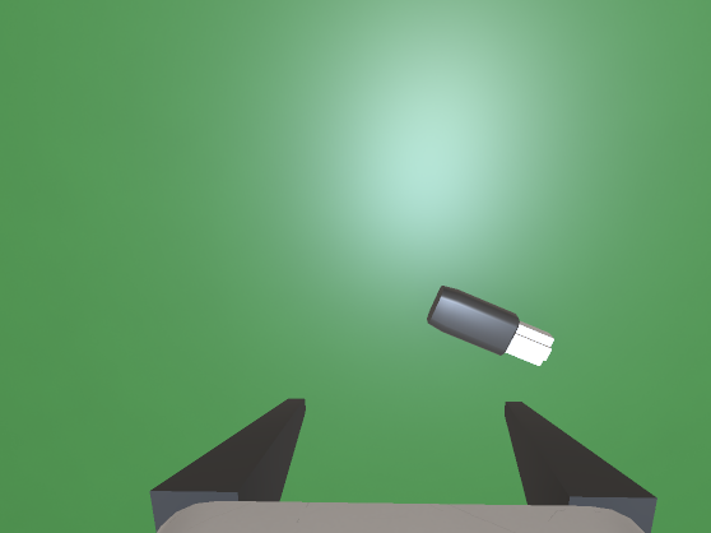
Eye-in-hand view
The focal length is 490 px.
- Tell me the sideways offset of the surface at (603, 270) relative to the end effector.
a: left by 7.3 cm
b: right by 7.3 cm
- b: right by 7.3 cm
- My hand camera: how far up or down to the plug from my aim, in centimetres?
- Up by 1.8 cm.
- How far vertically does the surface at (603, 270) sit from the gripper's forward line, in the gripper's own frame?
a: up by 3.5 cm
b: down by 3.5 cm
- a: up by 3.5 cm
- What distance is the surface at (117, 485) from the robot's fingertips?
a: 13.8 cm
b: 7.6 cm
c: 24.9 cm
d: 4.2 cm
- a: 13.8 cm
